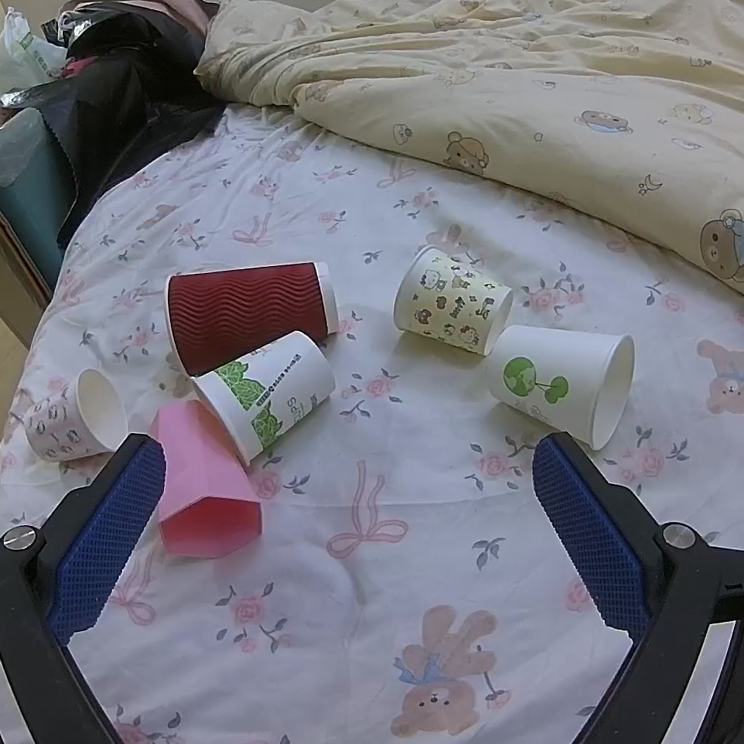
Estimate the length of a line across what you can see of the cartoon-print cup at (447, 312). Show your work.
True size ≈ 5.8 cm
Edge pixels: (434, 338), (472, 268)
Size in the image = √((472 - 434)² + (338 - 268)²) = 80 px
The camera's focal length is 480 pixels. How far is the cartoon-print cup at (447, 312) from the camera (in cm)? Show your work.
Depth = focal length × true size / size in the image = 480 × 5.8 / 80 = 34.8 cm
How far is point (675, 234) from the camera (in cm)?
31.8
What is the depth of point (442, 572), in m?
0.24
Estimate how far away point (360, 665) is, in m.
0.20
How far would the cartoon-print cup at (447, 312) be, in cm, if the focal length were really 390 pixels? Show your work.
Depth = focal length × true size / size in the image = 390 × 5.8 / 80 = 28.3 cm
